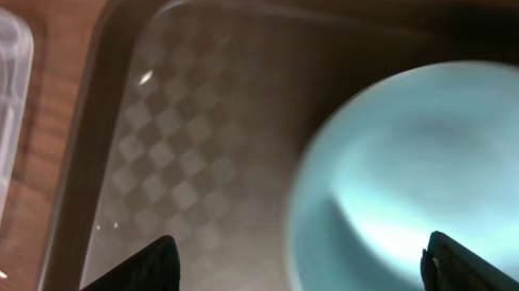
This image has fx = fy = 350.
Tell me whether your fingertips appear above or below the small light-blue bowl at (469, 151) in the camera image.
below
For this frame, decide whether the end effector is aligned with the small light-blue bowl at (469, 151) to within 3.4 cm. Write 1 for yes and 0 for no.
0
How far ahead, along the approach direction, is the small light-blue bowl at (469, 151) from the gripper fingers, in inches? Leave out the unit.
2.9
